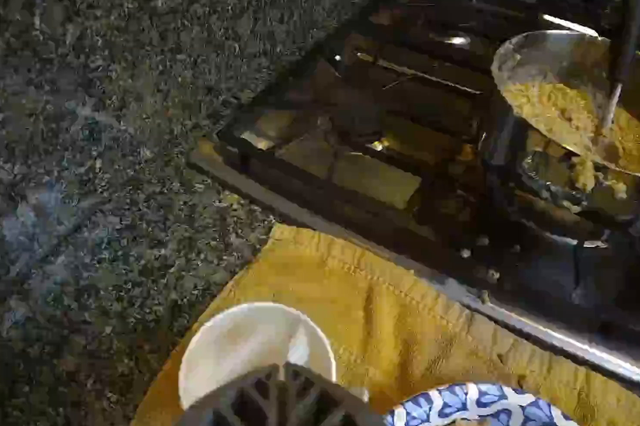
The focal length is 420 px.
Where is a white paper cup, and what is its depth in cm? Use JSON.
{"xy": [249, 337], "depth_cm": 26.6}
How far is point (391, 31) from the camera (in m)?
0.585
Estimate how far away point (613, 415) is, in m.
0.289
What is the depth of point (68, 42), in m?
0.351
